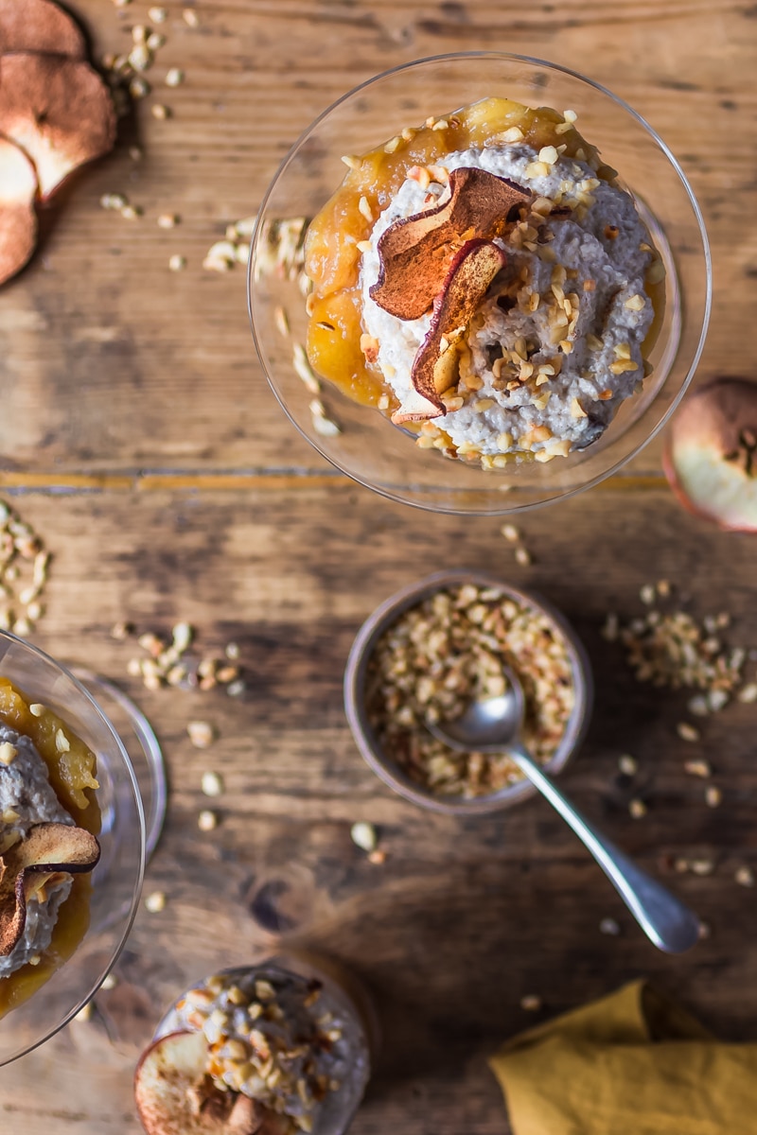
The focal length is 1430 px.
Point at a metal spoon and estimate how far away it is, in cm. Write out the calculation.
Pixel: (610, 859)
Endpoints: (470, 705), (690, 946)
Apparent span = sqrt((690 - 470)^2 + (946 - 705)^2) = 326 px
Physical span: about 9.4 cm
Distance = focal length * physical span / apparent span = 1430 * 9.4 / 326 = 41.2 cm
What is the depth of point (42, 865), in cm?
32.6
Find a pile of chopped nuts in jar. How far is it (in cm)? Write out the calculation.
Pixel: (461, 674)
Endpoints: (383, 749), (550, 618)
Apparent span = sqrt((550 - 383)^2 + (749 - 618)^2) = 212 px
Physical span: about 6.3 cm
Distance = focal length * physical span / apparent span = 1430 * 6.3 / 212 = 42.5 cm
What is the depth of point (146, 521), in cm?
43.3
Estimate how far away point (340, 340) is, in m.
0.345
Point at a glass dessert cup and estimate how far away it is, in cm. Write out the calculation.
Pixel: (375, 430)
Endpoints: (409, 501), (552, 66)
Apparent span = sqrt((552 - 409)^2 + (501 - 66)^2) = 458 px
Physical span: about 11.6 cm
Distance = focal length * physical span / apparent span = 1430 * 11.6 / 458 = 36.2 cm
